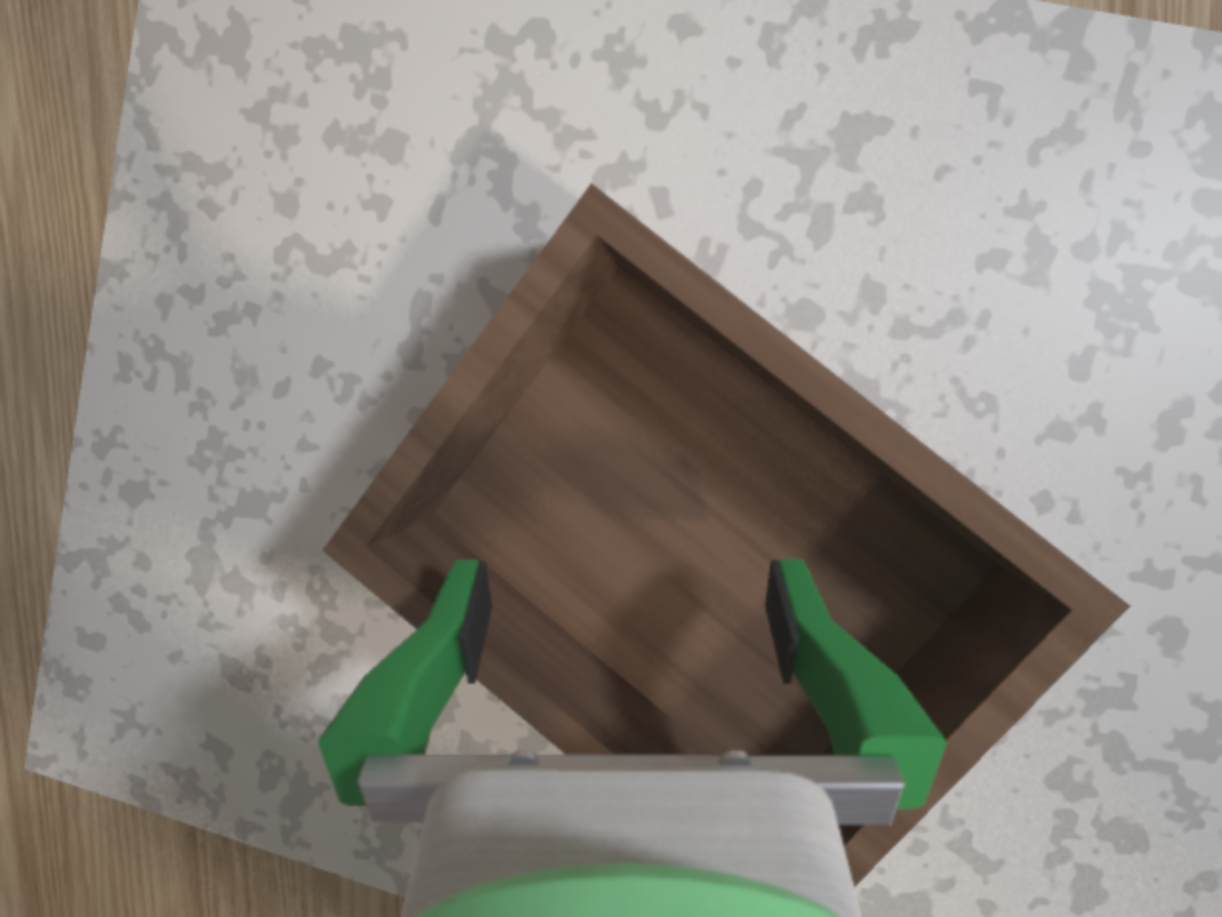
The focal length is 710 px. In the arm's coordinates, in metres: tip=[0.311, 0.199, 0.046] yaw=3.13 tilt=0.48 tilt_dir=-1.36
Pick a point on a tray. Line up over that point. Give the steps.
Tray: at (684, 516)
Going straight down, the gripper lands at: (641, 552)
Offset right in the picture: about 0.012 m
Offset up in the picture: about 0.011 m
Picture right, in the arm's axes = (cos(yaw), sin(yaw)) = (cos(3.13), sin(3.13)) = (-1.000, 0.012)
Picture up, in the arm's axes = (-sin(yaw), cos(yaw)) = (-0.012, -1.000)
Move = offset right * picture right + offset up * picture up = 0.012 * (-1.000, 0.012) + 0.011 * (-0.012, -1.000) = (-0.012, -0.011) m
Goal = tip + move = (0.311, 0.199) + (-0.012, -0.011) = (0.299, 0.188) m
Distance to move = sqrt((-0.012)^2 + (-0.011)^2) = 0.016 m
Lined up already (within 0.02 m)? 0.016 < 0.02, so yes
